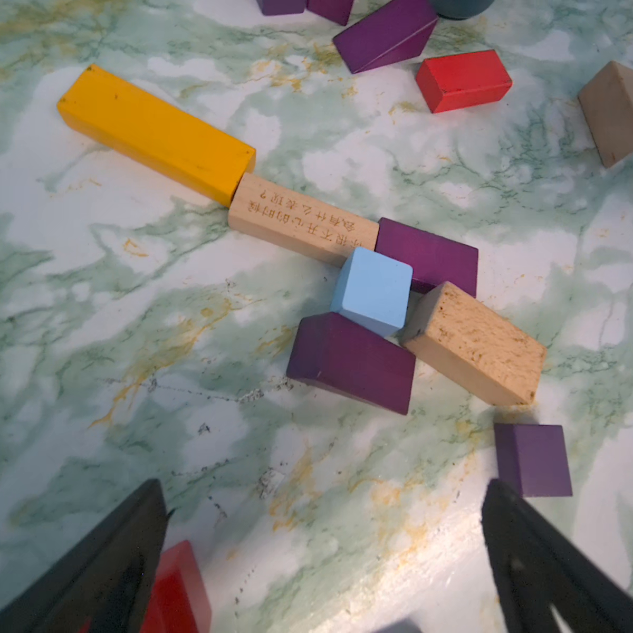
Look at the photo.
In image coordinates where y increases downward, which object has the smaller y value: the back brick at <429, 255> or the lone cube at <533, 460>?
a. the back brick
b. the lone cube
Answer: a. the back brick
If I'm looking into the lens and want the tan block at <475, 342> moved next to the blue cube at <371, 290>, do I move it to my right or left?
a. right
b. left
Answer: a. right
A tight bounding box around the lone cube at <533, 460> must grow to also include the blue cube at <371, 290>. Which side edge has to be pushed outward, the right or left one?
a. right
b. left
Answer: b. left
